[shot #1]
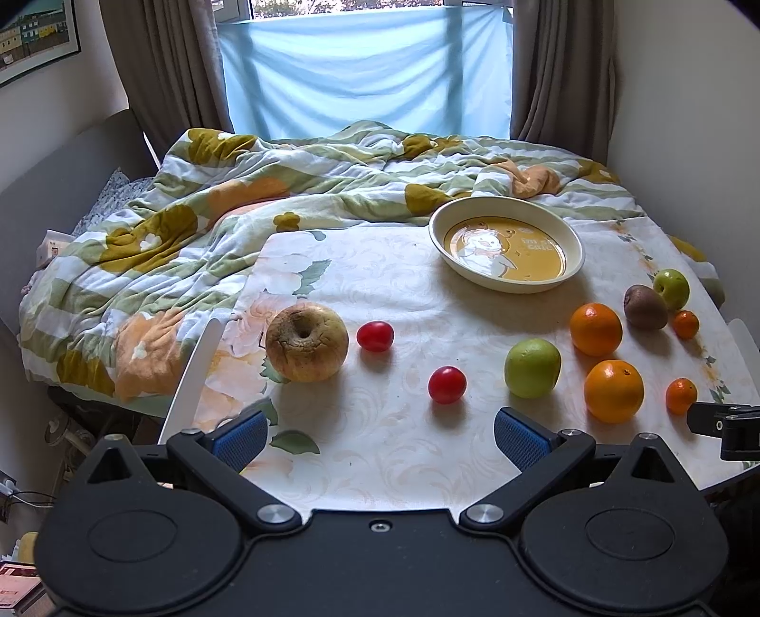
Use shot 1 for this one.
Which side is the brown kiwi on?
right

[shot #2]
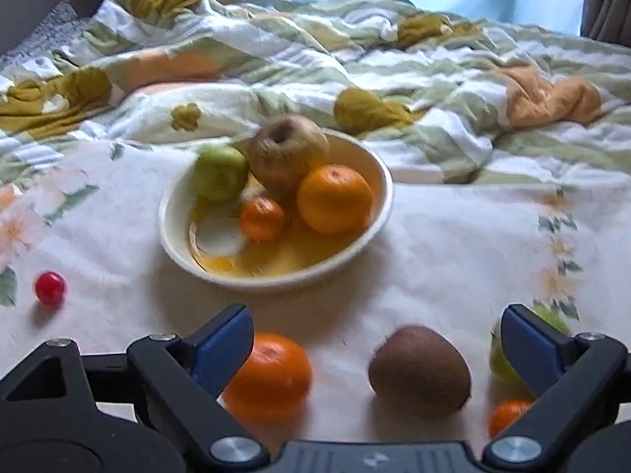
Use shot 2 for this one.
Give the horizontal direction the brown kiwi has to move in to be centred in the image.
left

